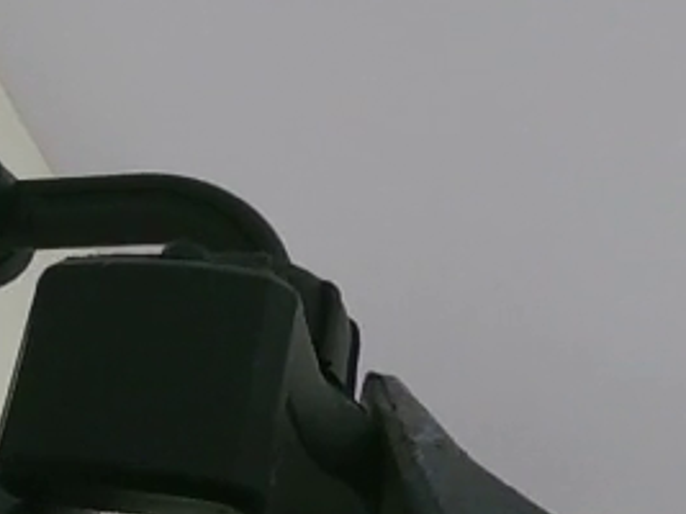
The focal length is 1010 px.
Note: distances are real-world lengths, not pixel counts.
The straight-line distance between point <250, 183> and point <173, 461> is 387mm.
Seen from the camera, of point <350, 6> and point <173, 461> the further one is point <350, 6>.
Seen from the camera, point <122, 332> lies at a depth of 94mm.
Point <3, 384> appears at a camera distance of 436mm.
